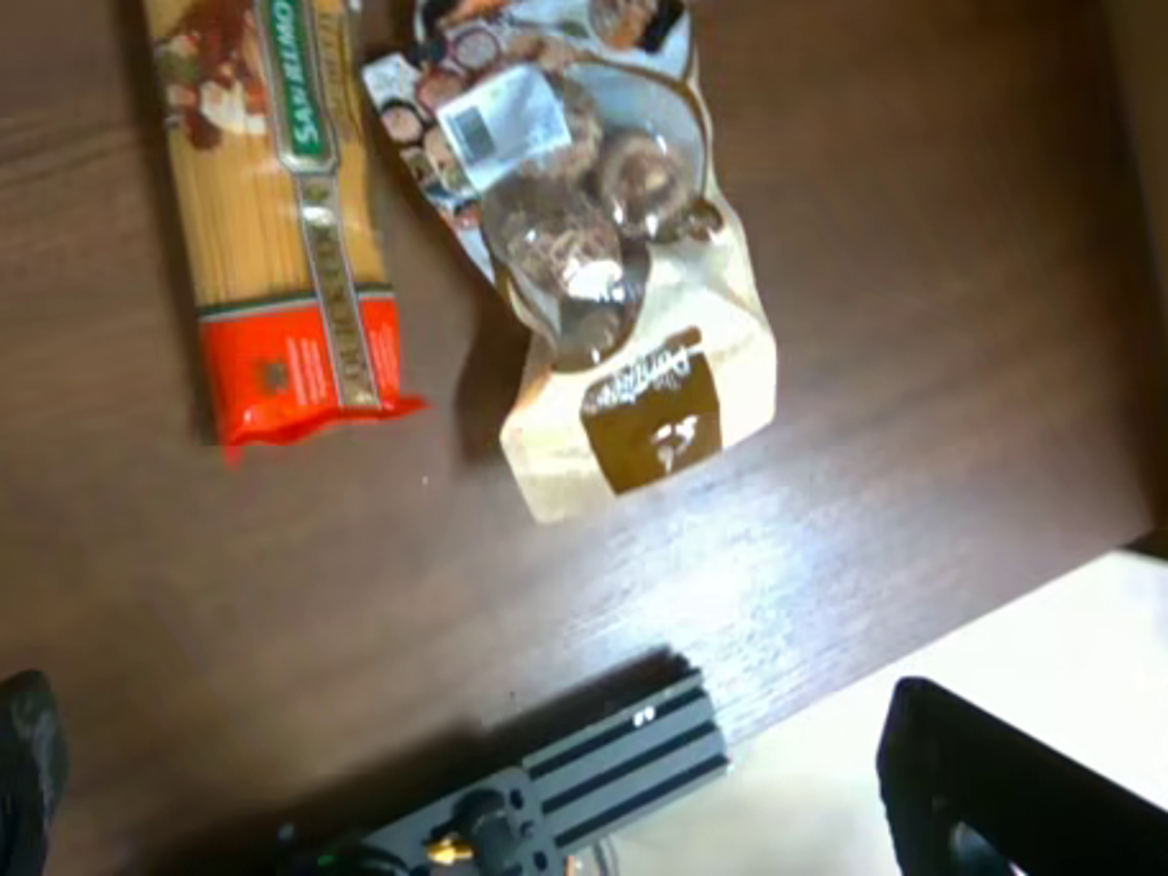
The white label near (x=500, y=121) is fixed in place; which horizontal direction should the spaghetti packet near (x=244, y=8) be shifted to reach it?
Answer: right
Does the white label span more than 0.02 metres in width? Return a boolean.
Answer: true
